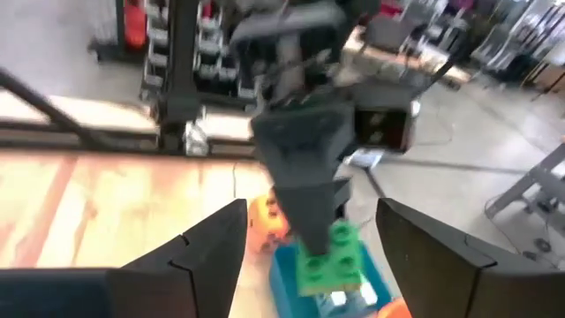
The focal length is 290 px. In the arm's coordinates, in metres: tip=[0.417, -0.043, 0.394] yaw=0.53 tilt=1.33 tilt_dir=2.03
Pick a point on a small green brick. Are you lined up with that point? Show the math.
Small green brick: pixel (328, 273)
Spot straight below the gripper: below the image
Error right in the image ≈ 0.024 m
Error up in the image ≈ 0.005 m
Image right, in the arm's axes = (cos(yaw), sin(yaw)) = (cos(0.53), sin(0.53)) = (0.863, 0.506)
Image up, in the arm's axes = (-sin(yaw), cos(yaw)) = (-0.506, 0.863)
Move = error right * image right + error up * image up = 0.024 * (0.863, 0.506) + 0.005 * (-0.506, 0.863) = (0.018, 0.016) m
Goal = tip + move = (0.417, -0.043) + (0.018, 0.016) = (0.435, -0.027) m
Distance to move = sqrt(0.018^2 + 0.016^2) = 0.024 m
Lined up (within 0.02 m)? 0.024 >= 0.02, so no
